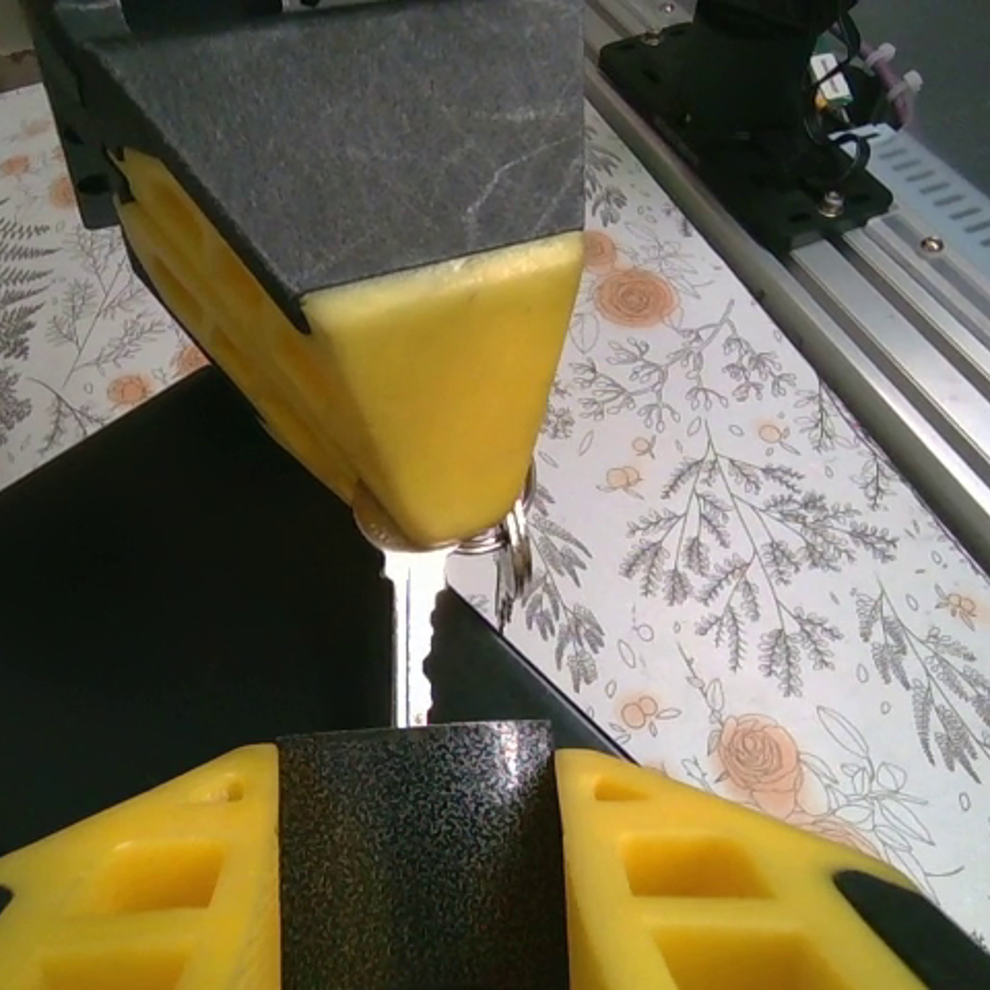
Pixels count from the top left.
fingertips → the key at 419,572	1.1 inches.
